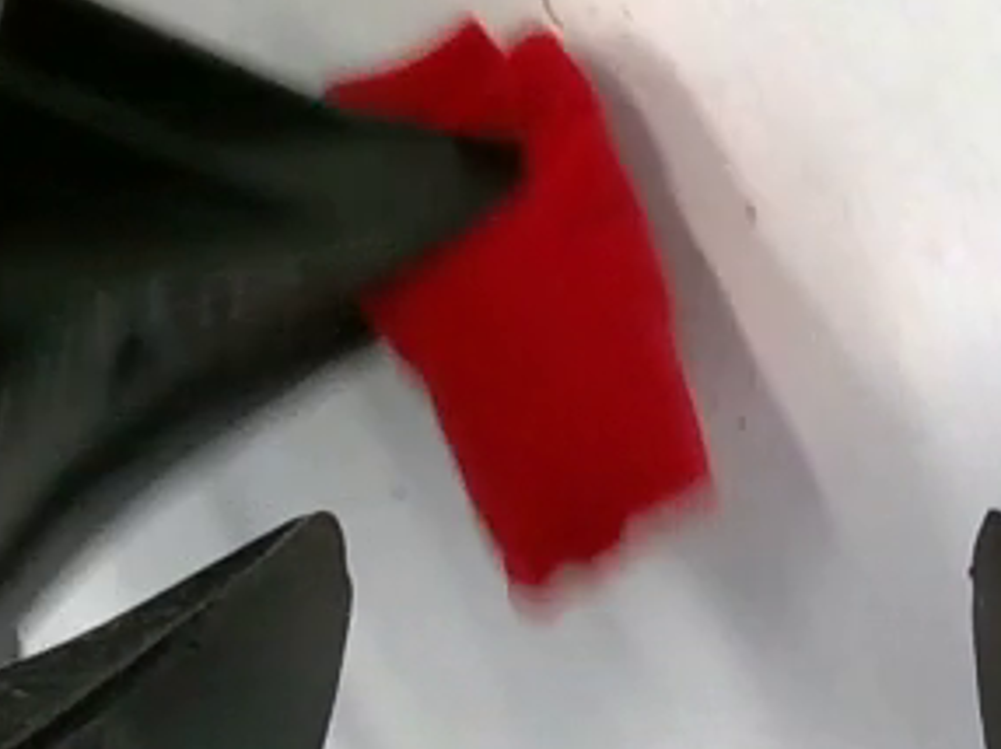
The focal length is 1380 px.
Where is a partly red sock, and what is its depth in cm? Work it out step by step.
Pixel: (530, 327)
Opposite edges: (398, 349), (652, 247)
Apparent size = √((652 - 398)² + (349 - 247)²) = 274 px
Real size ≈ 4.5 cm
Distance = focal length · real size / apparent size = 1380 · 4.5 / 274 = 22.7 cm
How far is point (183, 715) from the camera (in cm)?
10.4
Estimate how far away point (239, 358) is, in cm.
19.4
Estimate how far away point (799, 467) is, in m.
0.255
